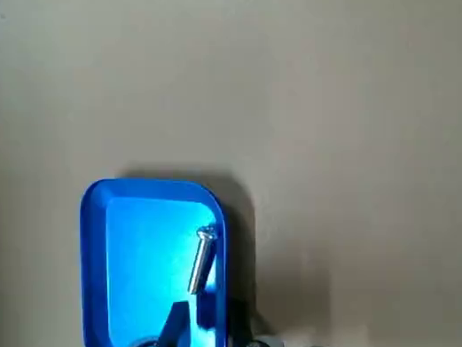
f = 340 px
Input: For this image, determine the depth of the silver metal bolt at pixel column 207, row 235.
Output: 15.3 cm
